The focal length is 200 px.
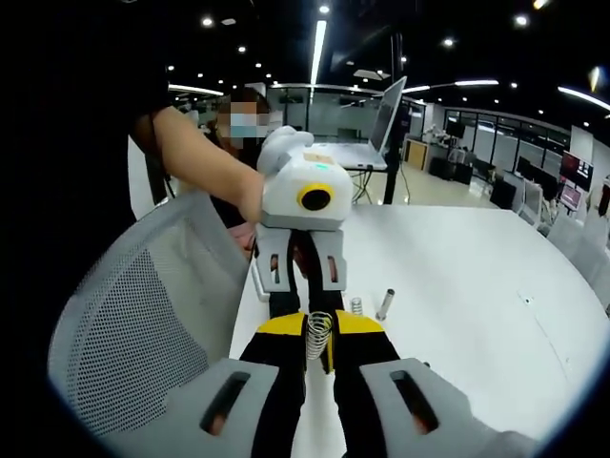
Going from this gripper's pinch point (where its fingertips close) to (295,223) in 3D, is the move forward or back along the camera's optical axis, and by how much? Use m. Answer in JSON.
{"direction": "forward", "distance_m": 0.047}

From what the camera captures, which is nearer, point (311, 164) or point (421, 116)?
point (311, 164)

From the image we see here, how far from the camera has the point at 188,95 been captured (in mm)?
4116

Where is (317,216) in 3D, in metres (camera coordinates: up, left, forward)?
(0.008, -0.004, 0.166)

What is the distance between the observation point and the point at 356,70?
4.133 m

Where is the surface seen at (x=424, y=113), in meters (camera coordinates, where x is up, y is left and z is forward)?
(3.497, -3.438, 4.842)

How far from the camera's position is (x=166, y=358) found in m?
0.150

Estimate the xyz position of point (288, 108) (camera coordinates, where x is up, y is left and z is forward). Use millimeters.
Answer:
(3430, 726, 5146)

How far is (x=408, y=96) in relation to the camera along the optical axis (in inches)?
188.57

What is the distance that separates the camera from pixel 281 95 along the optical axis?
16.610 ft

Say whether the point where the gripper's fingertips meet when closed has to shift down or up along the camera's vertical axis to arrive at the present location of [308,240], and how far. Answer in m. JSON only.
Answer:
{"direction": "up", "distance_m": 0.048}

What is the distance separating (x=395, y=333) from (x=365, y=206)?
1.449 ft

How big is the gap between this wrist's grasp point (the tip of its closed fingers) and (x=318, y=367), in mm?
135

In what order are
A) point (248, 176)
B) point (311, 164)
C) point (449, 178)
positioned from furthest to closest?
point (449, 178), point (248, 176), point (311, 164)

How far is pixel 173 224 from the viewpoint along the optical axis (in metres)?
0.233

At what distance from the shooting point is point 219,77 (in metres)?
4.173

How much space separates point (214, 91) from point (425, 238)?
6.379 metres

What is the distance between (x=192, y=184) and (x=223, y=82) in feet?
20.594

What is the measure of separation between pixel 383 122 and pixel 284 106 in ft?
18.883

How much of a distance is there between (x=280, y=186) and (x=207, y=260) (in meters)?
0.214

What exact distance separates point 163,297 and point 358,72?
18.947 feet

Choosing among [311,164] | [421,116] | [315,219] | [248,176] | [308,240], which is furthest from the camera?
[421,116]

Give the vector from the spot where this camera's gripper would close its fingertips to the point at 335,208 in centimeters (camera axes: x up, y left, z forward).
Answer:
(7.6, -1.4, 3.7)

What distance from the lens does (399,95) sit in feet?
1.263

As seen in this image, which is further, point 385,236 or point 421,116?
point 421,116

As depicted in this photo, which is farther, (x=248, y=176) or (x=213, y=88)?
(x=213, y=88)

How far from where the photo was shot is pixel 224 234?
1.104ft
